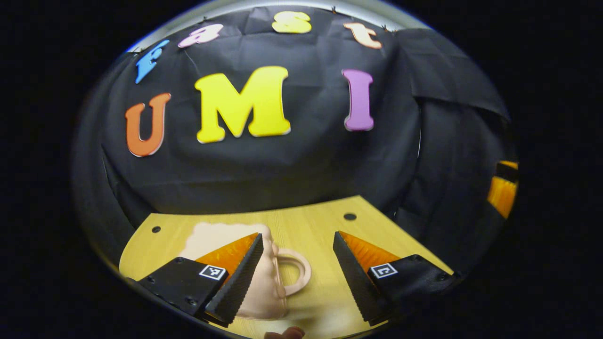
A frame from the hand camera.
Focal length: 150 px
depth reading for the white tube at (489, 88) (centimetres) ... no white tube in this image
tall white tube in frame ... NO
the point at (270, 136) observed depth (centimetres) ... 48.7
